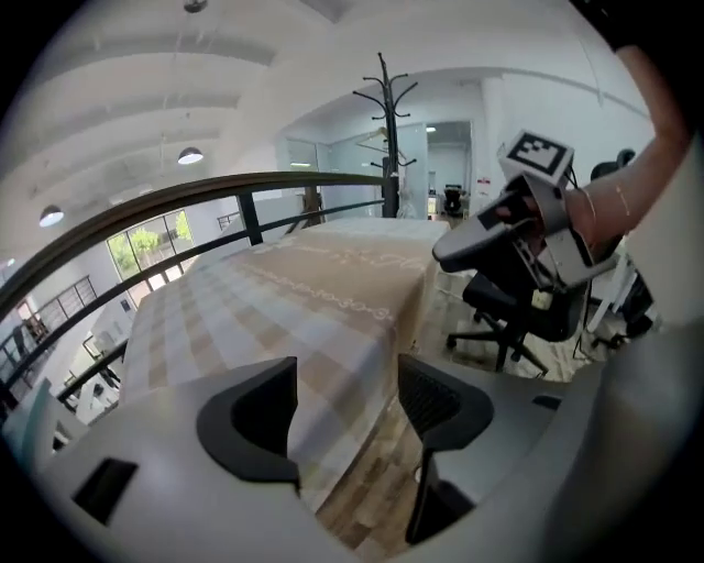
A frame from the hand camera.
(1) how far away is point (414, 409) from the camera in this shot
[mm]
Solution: It's about 71 millimetres away.
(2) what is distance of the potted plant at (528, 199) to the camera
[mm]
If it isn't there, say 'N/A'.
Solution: N/A
